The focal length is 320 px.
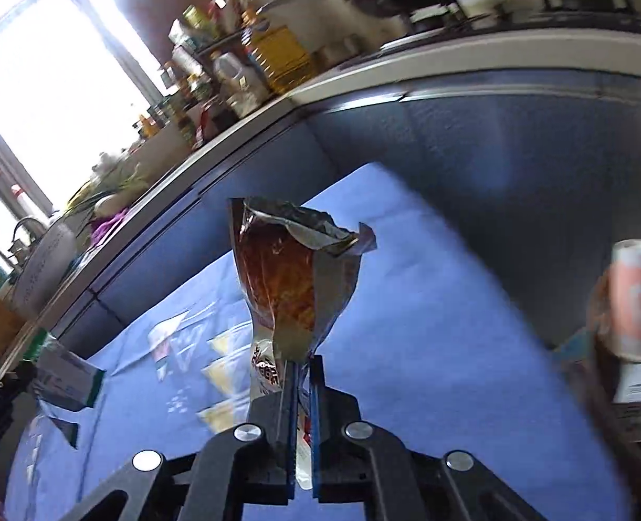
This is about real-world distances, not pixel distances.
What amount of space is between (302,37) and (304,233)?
4.098ft

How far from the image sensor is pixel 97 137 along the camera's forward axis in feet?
3.506

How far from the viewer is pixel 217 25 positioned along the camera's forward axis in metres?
0.969

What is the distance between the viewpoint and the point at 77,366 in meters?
0.209

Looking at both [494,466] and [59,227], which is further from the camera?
[59,227]

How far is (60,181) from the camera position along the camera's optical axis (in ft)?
3.432

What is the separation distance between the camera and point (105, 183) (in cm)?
104.9

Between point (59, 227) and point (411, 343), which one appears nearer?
point (411, 343)

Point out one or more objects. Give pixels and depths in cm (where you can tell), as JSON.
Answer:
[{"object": "snack bag", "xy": [294, 278], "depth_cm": 11.2}, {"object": "round bin", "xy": [616, 436]}]

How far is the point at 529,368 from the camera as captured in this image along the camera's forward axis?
0.492 ft

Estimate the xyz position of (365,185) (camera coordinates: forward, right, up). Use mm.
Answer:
(394, 57, 95)

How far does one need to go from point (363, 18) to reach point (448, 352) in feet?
4.043

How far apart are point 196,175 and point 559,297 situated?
3.017 feet

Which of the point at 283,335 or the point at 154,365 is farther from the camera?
the point at 154,365

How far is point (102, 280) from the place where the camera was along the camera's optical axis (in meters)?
0.695

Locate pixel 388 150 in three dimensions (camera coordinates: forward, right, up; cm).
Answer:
(72.6, 16.2, 26.3)

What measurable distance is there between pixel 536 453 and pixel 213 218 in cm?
84.0

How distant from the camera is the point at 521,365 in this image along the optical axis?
155 mm
